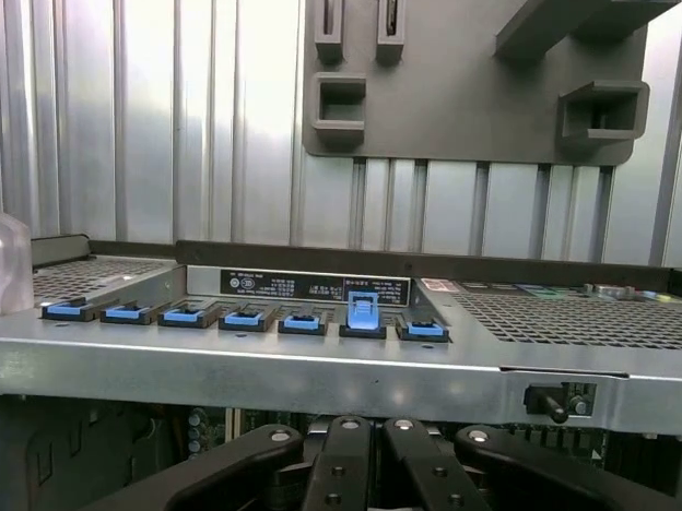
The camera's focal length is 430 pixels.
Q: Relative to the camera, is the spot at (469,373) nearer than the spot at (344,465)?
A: no
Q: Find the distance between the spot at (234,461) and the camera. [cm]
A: About 8.9cm from the camera.
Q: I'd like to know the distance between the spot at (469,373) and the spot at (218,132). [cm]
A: About 23.2cm apart.
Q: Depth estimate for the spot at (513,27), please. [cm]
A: Around 23.9cm.
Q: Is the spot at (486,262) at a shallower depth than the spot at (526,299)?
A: no
